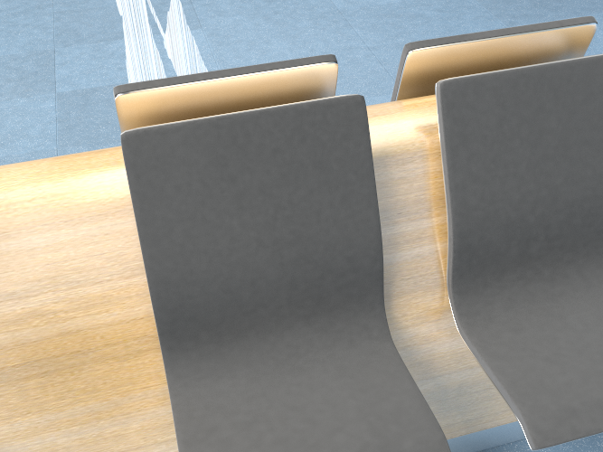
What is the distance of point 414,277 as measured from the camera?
71.7 inches

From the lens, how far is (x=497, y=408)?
1.97m

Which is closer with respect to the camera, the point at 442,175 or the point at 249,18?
the point at 442,175

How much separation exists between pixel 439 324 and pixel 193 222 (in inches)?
25.4

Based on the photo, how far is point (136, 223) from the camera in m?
1.57

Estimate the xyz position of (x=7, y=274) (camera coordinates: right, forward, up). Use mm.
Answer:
(-580, 1615, -95)

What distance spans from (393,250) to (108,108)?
6.78 feet

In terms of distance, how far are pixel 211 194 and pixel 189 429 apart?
1.52 feet

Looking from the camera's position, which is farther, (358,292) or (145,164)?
(358,292)

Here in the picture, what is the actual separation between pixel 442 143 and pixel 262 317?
1.75ft

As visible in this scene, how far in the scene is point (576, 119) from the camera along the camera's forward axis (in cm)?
173

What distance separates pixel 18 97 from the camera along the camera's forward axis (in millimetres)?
3599

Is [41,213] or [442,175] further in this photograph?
[442,175]

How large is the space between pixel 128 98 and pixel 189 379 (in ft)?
1.97

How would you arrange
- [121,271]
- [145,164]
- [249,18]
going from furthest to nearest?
[249,18], [121,271], [145,164]

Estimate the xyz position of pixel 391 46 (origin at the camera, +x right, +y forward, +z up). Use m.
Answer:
(0.44, 3.87, 0.88)

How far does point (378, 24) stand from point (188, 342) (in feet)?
9.13

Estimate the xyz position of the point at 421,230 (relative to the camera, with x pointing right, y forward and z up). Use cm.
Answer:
(27, 179, -1)

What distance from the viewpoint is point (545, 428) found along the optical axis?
5.07ft

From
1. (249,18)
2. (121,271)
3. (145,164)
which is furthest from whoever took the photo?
(249,18)

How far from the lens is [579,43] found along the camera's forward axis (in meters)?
1.92

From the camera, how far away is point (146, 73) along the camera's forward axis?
2657 millimetres

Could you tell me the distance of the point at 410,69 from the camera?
72.6 inches
